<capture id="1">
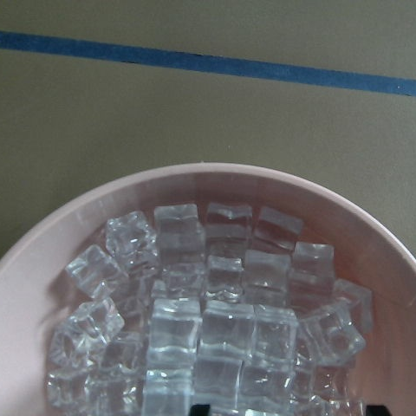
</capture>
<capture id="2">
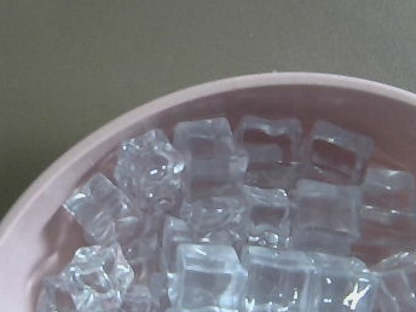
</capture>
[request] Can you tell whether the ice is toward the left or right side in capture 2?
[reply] Right
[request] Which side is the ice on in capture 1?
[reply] Left
